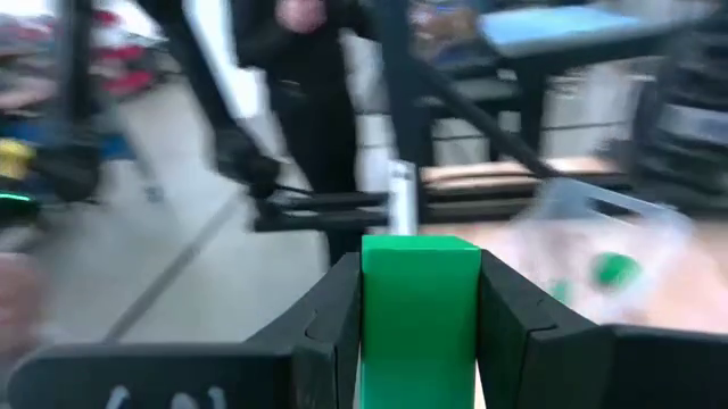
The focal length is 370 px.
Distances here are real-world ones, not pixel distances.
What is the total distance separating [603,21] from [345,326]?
1.02 m

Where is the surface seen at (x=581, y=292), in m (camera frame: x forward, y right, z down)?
(0.392, 0.229, 0.093)

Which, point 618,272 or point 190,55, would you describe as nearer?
point 618,272

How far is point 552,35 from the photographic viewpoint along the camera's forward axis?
0.78 metres

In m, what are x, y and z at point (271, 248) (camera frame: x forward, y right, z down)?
(2.033, -0.533, 0.235)

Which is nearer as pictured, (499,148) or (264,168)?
(499,148)

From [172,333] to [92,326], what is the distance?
18.45 inches

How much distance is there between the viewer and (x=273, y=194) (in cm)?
59.4

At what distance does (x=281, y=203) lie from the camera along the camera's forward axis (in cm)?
60.1

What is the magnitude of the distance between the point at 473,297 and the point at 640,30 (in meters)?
0.92

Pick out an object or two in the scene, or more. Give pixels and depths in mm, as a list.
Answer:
- green block (420, 309): 89 mm

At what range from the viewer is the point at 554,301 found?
74 mm

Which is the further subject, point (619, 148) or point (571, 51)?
point (571, 51)

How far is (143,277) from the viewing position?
2003 mm

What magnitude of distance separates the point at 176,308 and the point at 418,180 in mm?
1667

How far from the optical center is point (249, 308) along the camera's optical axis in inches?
65.43

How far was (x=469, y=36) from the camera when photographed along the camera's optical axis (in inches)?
43.43

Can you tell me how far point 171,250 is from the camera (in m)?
2.19
